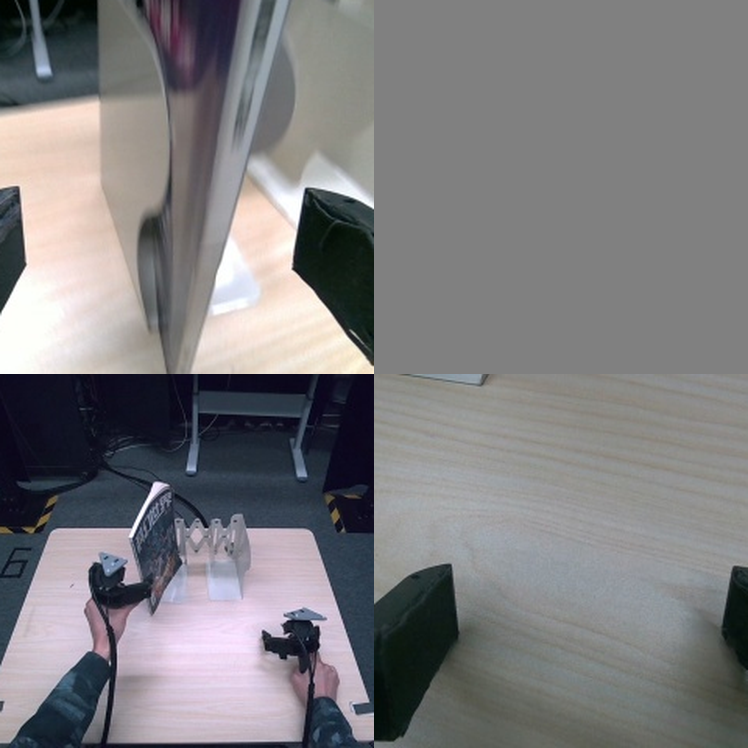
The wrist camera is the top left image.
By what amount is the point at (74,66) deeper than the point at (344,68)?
The point at (74,66) is farther by 1.475 m.
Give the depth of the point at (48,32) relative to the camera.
I'd say 1.956 m.
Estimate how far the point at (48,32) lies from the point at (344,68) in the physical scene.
approx 2.093 m
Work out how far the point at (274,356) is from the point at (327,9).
They're about 0.223 m apart.
